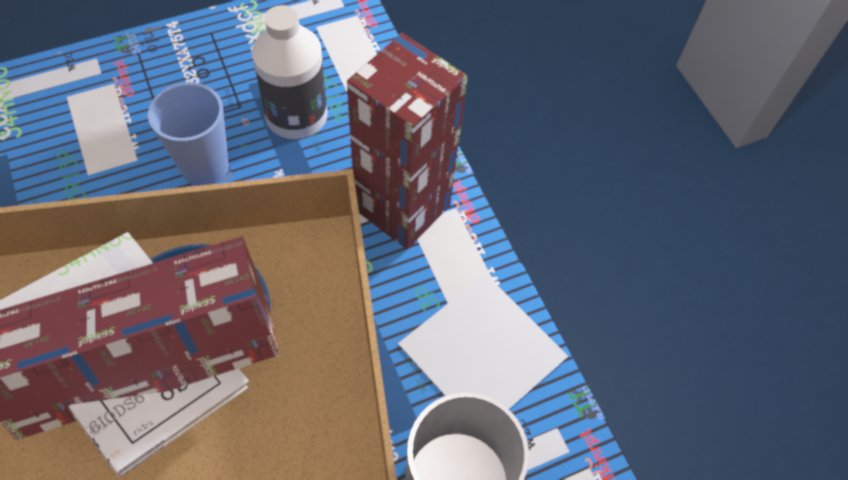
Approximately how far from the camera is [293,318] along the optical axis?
2.435 ft

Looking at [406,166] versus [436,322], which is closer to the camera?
[406,166]

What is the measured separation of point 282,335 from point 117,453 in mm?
174

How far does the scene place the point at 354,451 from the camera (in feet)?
2.249

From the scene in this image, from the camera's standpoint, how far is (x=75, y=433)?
683 mm

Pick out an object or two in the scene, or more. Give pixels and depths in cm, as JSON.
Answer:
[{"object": "tile", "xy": [483, 346], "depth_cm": 73.7}, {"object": "bottle", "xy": [290, 75], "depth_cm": 75.8}]

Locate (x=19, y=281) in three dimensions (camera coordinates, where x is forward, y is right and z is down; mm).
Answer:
(749, -373, 38)

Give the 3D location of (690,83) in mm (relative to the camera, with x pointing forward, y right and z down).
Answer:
(2103, 689, -405)

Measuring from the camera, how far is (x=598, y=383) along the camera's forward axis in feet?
5.593

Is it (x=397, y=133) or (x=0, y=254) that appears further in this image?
(x=0, y=254)

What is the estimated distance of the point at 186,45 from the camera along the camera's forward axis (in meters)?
0.899

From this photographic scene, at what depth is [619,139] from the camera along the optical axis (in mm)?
2017

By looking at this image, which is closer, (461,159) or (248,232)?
(248,232)

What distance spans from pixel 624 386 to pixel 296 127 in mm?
1118

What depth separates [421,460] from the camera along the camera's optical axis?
2.241ft

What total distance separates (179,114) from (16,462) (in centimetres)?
33.9

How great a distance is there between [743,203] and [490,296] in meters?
1.377

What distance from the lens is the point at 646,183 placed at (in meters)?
1.956
